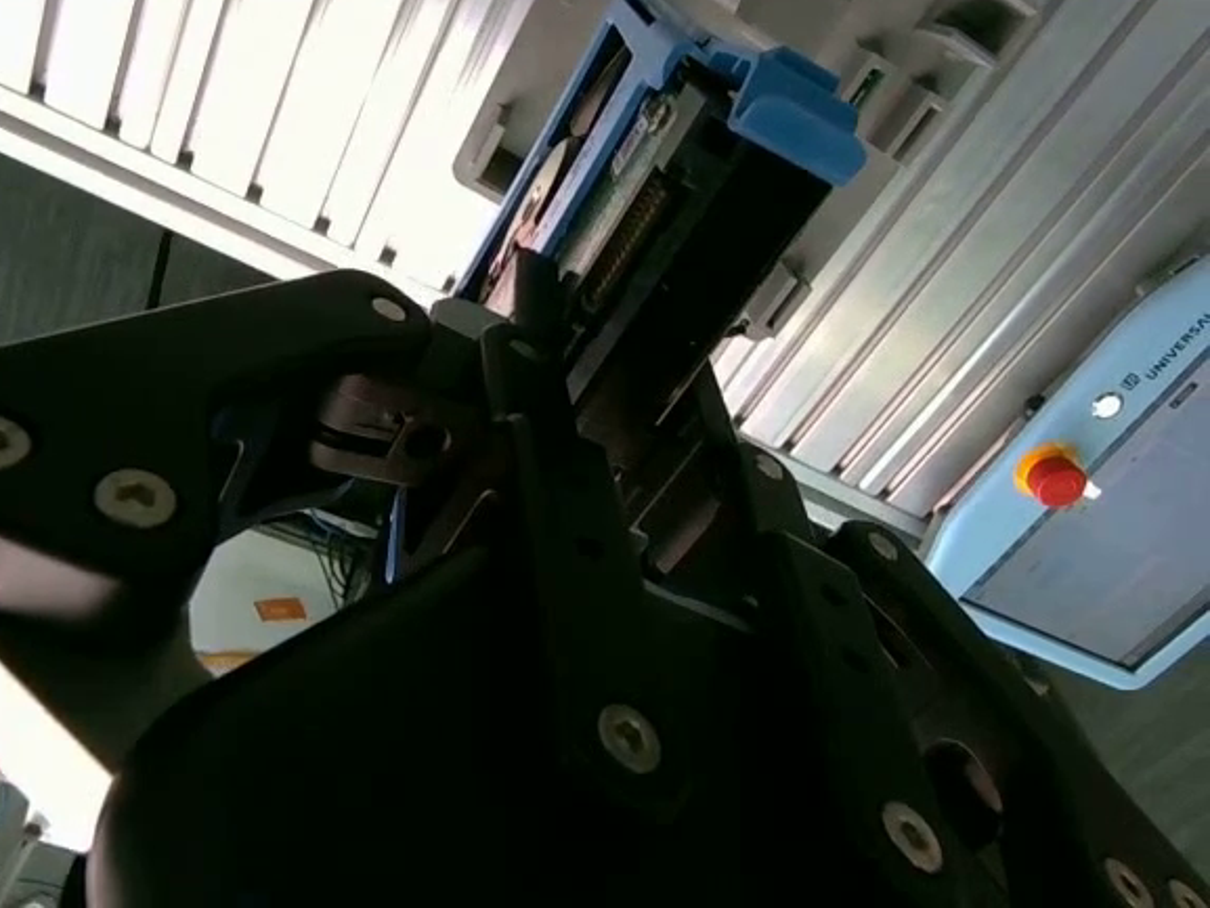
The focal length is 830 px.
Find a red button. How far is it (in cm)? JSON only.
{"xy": [1057, 479], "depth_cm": 47.2}
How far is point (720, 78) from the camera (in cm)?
13.0
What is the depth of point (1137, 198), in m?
0.445
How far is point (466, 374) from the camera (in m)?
0.116
